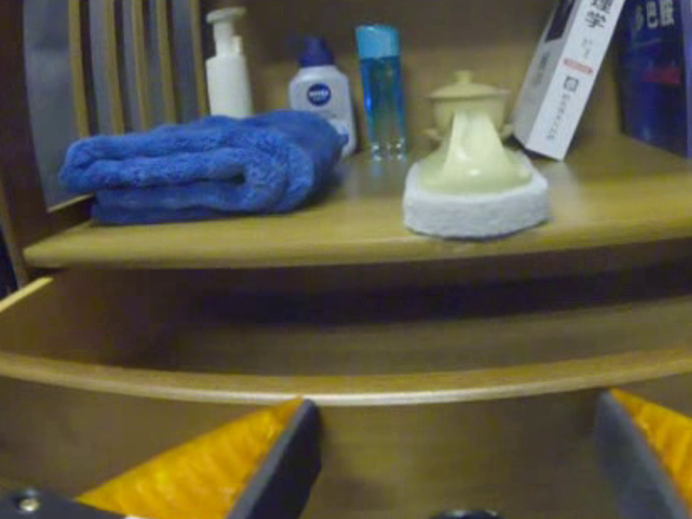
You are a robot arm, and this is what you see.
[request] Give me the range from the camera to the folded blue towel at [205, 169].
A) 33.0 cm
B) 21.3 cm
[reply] A
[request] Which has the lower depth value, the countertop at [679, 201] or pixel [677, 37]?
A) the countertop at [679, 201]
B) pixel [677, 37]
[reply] A
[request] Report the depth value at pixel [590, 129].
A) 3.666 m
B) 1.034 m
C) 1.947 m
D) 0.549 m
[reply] D
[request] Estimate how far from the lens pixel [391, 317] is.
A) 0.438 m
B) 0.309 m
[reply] A
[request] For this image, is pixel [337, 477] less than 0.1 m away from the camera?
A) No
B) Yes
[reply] A
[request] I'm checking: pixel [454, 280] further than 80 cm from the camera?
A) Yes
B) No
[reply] B
